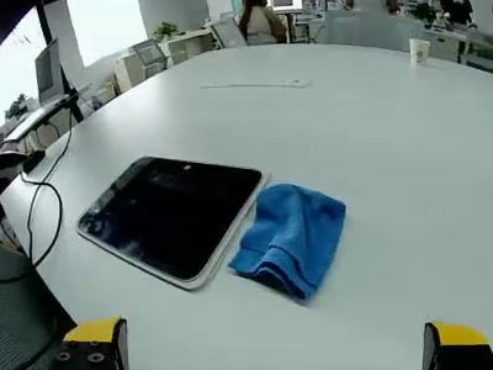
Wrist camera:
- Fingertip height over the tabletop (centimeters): 5.3
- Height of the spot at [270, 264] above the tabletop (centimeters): 2.3
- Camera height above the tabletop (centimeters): 18.2
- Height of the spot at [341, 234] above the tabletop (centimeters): 0.0
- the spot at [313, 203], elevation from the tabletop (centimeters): 1.9
